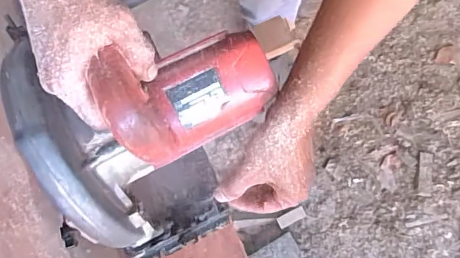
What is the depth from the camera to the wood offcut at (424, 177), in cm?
118.5
